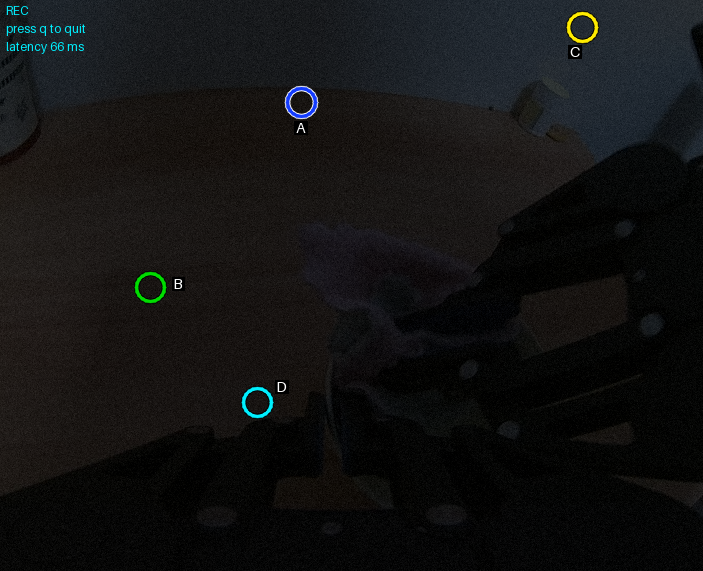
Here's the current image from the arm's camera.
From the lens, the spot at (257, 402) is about 20.3 centimeters away.
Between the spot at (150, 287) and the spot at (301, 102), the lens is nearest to the spot at (150, 287).
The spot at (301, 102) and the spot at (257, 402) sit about 27.9 centimeters from each other.
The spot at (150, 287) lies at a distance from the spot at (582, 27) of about 50.0 centimeters.
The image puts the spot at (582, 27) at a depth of 32.0 centimeters.
